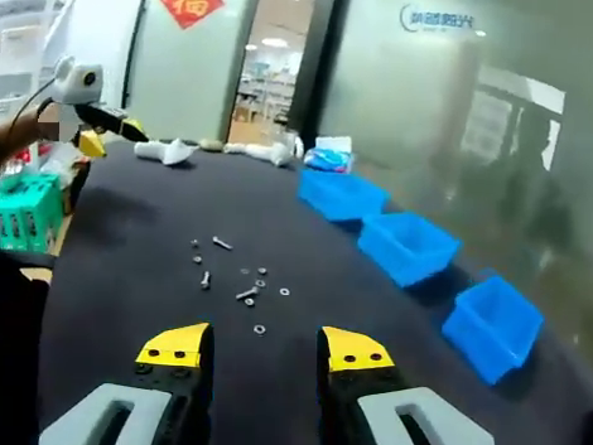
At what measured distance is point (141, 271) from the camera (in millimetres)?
241

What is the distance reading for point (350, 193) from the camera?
2.005 ft

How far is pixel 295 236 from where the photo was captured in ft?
1.32

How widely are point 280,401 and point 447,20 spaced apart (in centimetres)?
81.0

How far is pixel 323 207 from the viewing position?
485mm

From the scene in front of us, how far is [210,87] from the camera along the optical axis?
1.55m

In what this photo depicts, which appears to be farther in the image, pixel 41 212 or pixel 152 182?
pixel 41 212

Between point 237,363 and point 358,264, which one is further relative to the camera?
point 358,264

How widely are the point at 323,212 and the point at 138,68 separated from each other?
162.0 cm

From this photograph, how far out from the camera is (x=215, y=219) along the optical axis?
37.6cm

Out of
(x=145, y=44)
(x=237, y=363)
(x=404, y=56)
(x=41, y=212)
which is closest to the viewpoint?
(x=237, y=363)

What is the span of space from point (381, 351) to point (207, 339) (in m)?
0.07

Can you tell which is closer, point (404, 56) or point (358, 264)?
point (358, 264)

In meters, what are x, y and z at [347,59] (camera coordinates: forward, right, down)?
(0.781, 0.189, -0.549)

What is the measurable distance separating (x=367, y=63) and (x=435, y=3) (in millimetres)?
311

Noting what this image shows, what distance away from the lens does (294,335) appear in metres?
0.23

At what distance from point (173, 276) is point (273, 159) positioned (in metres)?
0.51

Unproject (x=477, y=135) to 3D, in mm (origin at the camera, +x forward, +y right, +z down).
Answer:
(473, 410, -181)

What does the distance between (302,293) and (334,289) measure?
4.4cm

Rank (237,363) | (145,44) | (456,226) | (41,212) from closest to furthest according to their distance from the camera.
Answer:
(237,363), (456,226), (41,212), (145,44)

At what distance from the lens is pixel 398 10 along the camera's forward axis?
569 millimetres

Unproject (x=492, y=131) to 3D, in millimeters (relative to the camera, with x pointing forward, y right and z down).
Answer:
(439, 432, -182)

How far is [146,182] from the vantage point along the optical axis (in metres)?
0.42
